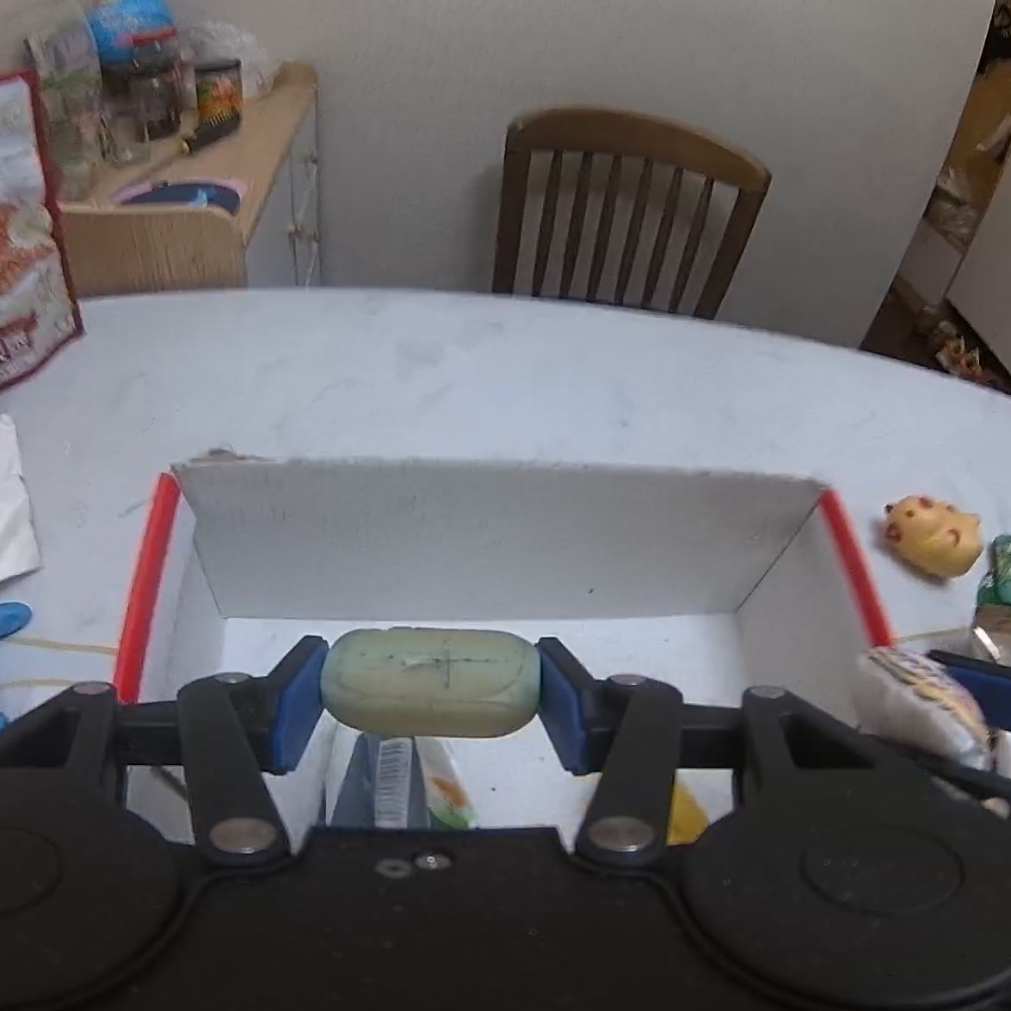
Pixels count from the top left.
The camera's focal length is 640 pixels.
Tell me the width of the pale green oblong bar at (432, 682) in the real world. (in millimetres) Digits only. 22
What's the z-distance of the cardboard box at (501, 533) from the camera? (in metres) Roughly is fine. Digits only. 0.25
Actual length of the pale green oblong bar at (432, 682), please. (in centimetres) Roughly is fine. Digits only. 4
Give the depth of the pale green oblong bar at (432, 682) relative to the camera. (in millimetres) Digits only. 119
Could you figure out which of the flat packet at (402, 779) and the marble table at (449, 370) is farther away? marble table
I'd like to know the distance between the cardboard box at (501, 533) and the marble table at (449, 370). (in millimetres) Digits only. 193
